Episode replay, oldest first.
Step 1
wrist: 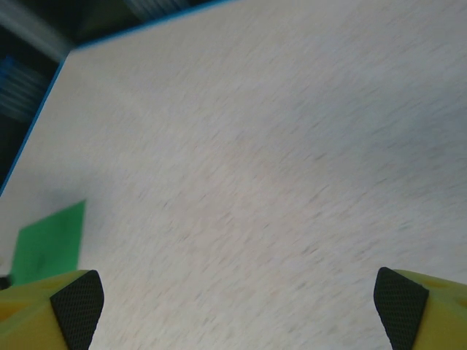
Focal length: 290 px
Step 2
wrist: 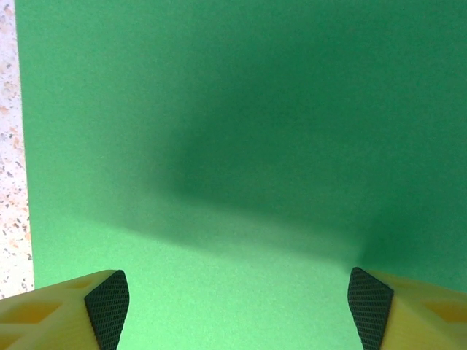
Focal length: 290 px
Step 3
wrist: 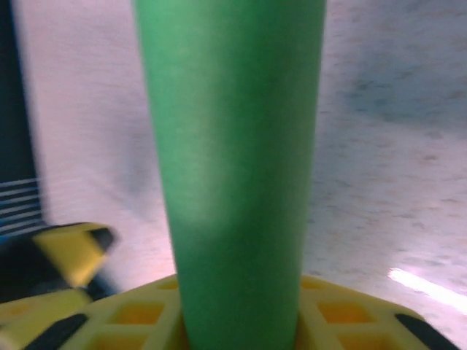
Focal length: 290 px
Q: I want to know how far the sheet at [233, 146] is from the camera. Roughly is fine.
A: 4 cm
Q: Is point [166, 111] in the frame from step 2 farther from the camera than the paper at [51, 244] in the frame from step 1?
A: no
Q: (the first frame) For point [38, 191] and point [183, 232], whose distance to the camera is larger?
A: point [38, 191]
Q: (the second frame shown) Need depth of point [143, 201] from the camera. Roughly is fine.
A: 11 cm
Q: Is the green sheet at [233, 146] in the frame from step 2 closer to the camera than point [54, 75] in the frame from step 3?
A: yes
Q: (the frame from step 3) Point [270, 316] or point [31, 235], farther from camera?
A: point [31, 235]
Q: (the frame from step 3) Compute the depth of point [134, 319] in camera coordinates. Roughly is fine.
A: 7 cm
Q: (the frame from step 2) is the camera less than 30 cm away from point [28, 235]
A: yes
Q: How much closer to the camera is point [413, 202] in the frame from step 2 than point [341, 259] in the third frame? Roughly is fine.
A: 9 cm
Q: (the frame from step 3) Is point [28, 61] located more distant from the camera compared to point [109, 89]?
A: yes
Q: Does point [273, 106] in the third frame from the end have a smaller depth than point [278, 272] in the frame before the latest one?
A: no
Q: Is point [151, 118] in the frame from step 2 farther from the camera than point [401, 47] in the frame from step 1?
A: no
